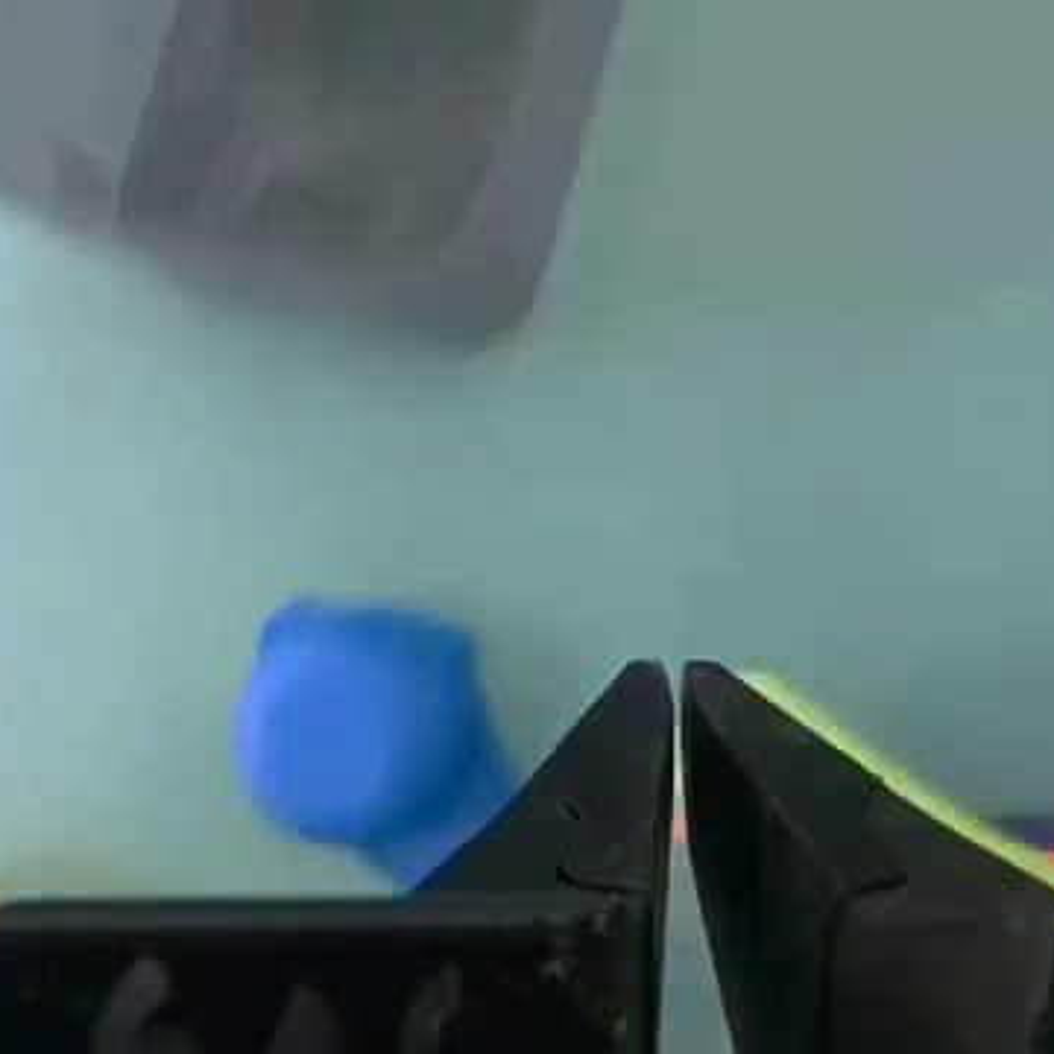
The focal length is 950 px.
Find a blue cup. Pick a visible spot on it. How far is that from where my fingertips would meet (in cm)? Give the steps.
Where the fingertips would meet: at (676, 702), depth ≈ 11.0 cm
Blue cup: at (367, 748), depth ≈ 20.7 cm
Forward = object depth - fingertip depth = 20.7 - 11.0 = 9.7 cm
Right of the fingertips ≈ -5.8 cm
Down from the fingertips ≈ 2.7 cm
Distance = √(forward² + right² + down²) = √(9.7² + (-5.8)² + 2.7²) = 11.6 cm
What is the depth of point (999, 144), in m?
0.243
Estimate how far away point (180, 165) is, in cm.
26.3
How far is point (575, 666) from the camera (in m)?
0.242
